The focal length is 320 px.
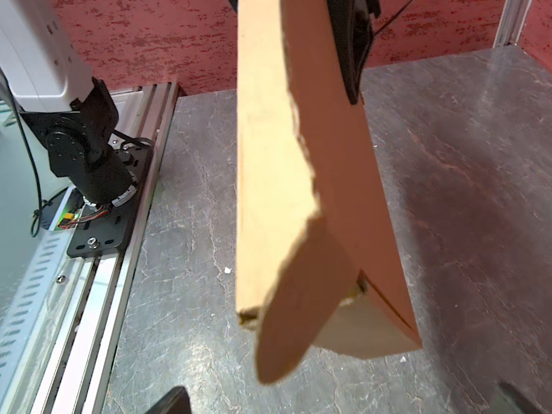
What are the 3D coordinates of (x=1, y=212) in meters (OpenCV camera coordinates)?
(-0.385, 0.009, 0.544)

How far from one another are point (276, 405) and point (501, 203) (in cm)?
34.7

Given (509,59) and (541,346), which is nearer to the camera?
(541,346)

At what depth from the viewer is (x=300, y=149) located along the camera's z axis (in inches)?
2.43

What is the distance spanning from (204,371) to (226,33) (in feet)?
1.904

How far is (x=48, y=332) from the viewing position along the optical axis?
0.394 metres

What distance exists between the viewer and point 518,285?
30.6cm

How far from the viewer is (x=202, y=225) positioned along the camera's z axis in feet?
1.491

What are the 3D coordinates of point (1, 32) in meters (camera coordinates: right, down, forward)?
(-0.233, -0.141, 0.335)

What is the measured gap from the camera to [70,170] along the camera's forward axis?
44.1 centimetres

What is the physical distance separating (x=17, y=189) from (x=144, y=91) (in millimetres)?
281

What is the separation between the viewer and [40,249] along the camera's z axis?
1.575 ft

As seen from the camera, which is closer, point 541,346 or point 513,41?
point 541,346

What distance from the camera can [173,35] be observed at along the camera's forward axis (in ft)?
2.221

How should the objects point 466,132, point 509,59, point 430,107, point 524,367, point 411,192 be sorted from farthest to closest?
point 509,59
point 430,107
point 466,132
point 411,192
point 524,367

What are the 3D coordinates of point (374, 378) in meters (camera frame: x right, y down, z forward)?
(0.092, 0.149, 0.285)

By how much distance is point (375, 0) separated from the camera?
0.779ft

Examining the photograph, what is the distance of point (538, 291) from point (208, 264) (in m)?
0.373

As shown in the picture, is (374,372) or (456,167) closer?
(374,372)

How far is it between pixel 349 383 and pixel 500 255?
0.219 meters

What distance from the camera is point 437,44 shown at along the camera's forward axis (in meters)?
0.686

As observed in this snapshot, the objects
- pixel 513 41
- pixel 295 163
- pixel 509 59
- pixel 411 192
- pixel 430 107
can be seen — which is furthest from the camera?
pixel 513 41
